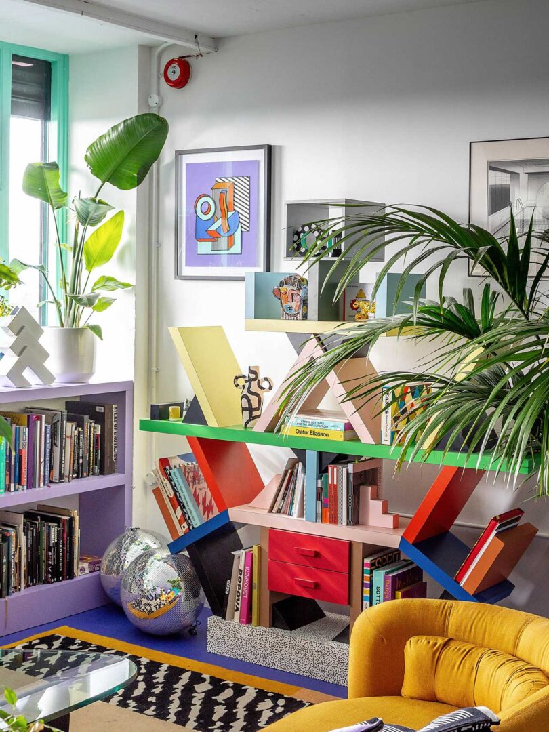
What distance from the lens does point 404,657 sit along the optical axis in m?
2.53

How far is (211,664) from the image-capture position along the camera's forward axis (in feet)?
12.0

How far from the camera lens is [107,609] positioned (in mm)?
4359

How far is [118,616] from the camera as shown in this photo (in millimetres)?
4254

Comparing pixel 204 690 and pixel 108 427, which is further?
pixel 108 427

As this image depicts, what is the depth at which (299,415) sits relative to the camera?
11.9 ft

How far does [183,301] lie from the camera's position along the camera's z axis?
4492mm

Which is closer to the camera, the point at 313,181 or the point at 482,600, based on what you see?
the point at 482,600

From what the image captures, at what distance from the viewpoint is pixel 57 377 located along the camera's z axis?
4285 mm

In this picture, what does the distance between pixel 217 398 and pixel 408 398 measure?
0.86m

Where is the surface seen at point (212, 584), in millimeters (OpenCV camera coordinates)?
(-258, 911, 3916)

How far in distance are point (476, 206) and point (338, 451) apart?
107 cm

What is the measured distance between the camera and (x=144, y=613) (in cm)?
389

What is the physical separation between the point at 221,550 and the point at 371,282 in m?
1.30

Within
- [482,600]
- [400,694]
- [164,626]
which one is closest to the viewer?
[400,694]

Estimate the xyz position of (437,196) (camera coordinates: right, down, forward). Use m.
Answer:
(0.64, -0.67, 3.68)

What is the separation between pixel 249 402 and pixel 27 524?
122cm

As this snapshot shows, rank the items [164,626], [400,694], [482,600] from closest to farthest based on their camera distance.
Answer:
[400,694] < [482,600] < [164,626]

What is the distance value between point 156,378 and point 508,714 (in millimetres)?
2876

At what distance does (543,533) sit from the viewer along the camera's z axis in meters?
3.47

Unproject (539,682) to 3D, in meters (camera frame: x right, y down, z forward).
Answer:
(0.62, 0.75, 2.21)

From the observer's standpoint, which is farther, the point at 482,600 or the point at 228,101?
the point at 228,101

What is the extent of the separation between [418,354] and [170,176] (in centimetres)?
159
